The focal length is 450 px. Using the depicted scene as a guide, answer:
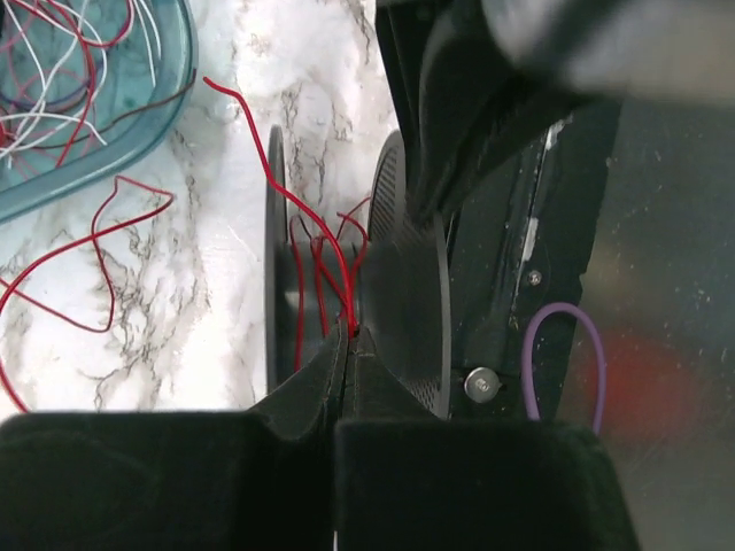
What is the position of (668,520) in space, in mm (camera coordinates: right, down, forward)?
(288, 231, 429)

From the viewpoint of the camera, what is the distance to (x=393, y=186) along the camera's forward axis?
0.214m

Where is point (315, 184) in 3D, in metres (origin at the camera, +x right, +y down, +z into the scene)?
(-0.042, -0.074, 0.345)

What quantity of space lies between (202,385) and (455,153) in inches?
11.11

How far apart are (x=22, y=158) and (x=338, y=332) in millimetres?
297

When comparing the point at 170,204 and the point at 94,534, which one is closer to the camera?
the point at 94,534

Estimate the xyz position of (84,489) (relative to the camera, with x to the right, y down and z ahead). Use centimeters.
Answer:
(-2.0, 1.5, 3.1)

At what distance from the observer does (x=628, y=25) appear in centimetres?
7.9

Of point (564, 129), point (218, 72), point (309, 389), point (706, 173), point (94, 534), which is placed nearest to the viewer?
point (94, 534)

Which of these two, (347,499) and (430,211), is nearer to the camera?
(347,499)

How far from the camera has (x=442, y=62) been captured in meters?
0.100

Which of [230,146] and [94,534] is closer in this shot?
[94,534]

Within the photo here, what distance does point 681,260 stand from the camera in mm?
406

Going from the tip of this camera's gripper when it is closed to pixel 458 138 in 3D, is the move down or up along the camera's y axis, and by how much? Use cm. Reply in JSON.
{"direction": "up", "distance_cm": 6.1}

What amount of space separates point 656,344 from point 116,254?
0.462m

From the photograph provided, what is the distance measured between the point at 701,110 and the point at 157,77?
43.9 cm

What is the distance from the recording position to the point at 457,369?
37.6 centimetres

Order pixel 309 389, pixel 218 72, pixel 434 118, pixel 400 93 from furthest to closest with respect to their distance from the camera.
pixel 218 72 → pixel 400 93 → pixel 434 118 → pixel 309 389

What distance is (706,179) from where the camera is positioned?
403 mm

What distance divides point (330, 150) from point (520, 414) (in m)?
0.273

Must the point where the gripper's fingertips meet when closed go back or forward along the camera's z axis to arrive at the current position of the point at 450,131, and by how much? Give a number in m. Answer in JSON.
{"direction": "back", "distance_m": 0.021}

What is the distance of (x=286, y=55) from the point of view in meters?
0.333

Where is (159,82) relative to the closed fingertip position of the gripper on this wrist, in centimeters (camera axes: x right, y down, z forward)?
(-11.0, -12.8, 9.5)

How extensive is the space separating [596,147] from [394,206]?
259 millimetres

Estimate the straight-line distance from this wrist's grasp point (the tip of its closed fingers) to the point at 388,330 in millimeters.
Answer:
65

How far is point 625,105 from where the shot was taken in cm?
38.2

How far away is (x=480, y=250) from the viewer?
37.5 centimetres
